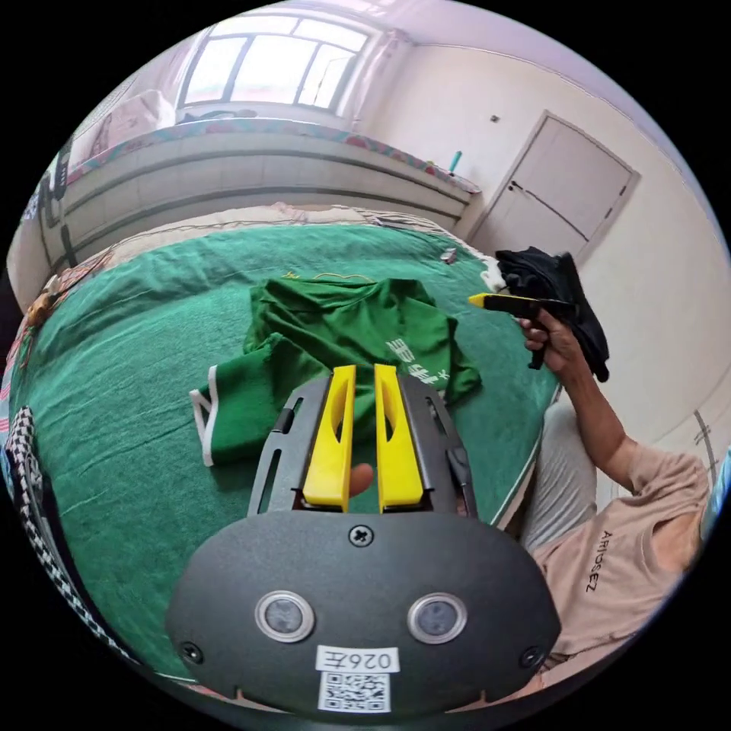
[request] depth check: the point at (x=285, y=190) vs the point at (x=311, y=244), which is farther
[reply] point at (x=285, y=190)
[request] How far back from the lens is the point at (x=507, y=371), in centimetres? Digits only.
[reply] 48.7
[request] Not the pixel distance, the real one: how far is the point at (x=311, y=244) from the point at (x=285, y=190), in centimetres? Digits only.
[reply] 108.7
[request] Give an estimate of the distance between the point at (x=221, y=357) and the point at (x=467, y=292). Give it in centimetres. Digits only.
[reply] 72.1
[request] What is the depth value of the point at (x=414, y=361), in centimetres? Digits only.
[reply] 37.5
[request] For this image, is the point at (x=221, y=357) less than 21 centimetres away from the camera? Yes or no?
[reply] no
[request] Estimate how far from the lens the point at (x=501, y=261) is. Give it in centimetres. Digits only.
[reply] 71.1
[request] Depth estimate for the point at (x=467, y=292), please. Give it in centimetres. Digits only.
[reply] 65.9
